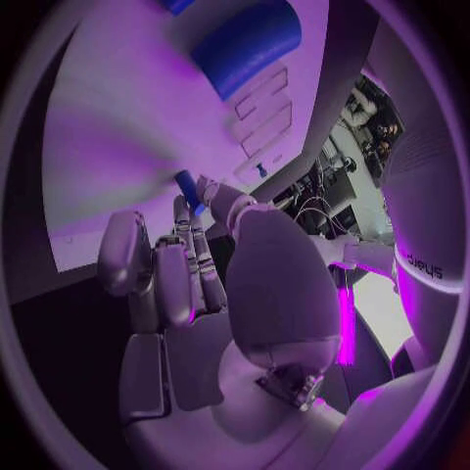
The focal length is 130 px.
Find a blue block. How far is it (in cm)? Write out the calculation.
Position in the image: (183, 178)
Endpoints: (180, 171), (201, 213)
Size in the image = √((201 - 180)² + (213 - 171)²) = 47 px
Actual size ≈ 4.2 cm
Distance from the camera = focal length × actual size / size in the image = 130 × 4.2 / 47 = 11.6 cm
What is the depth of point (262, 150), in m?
0.188
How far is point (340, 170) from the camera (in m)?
1.195
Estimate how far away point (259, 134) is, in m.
0.129
